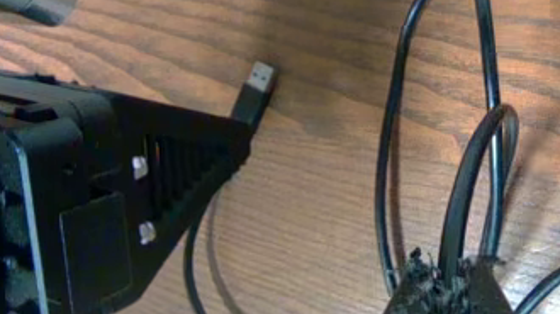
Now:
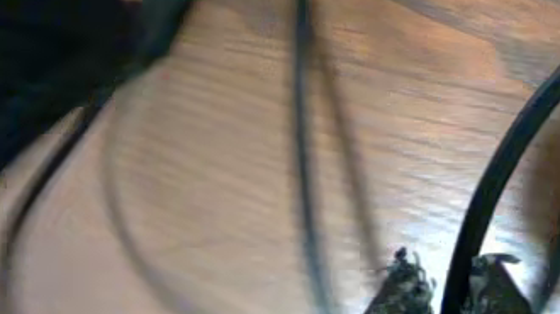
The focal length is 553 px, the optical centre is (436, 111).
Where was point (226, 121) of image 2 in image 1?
[292, 190]
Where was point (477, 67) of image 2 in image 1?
[445, 151]
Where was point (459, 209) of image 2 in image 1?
[436, 238]
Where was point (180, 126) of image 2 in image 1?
[263, 195]
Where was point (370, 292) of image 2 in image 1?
[384, 295]
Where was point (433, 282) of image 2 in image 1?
hidden
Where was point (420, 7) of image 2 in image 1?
[410, 116]
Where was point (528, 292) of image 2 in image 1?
hidden
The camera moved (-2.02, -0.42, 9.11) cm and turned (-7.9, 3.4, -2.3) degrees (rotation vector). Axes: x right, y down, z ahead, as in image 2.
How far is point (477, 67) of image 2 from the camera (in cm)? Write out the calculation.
In image 1: (445, 151)
Lens distortion: small
Corrected for the turn = (445, 151) rotated by (7.9, -3.4, 2.3) degrees = (412, 74)
Parallax in x = 412 - 477 = -65 px
Pixels from centre = 412 - 436 = -24 px
Depth = (focal length * move right - pixels from centre * move ahead) / parallax = (553 * (-2.02) - (-24) * 9.11) / (-65) = (-1117.06 - (-218.64)) / (-65) = -898.42 / (-65) = 13.8 cm
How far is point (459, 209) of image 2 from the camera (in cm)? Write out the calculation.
In image 1: (436, 238)
Lens distortion: small
Corrected for the turn = (436, 238) rotated by (7.9, -3.4, 2.3) degrees = (400, 159)
Parallax in x = 400 - 459 = -59 px
Pixels from centre = 400 - 436 = -36 px
Depth = (focal length * move right - pixels from centre * move ahead) / parallax = (553 * (-2.02) - (-36) * 9.11) / (-59) = (-1117.06 - (-327.96)) / (-59) = -789.1 / (-59) = 13.4 cm
